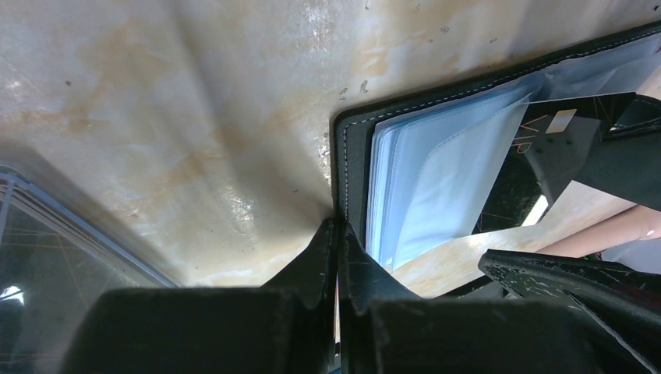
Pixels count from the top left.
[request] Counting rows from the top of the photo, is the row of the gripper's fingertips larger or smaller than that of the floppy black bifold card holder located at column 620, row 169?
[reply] larger
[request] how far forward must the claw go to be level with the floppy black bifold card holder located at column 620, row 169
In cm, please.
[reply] ~2.1 cm
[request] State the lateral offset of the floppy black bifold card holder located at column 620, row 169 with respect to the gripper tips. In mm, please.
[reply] 128 mm right
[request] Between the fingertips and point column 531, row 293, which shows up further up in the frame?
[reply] the fingertips
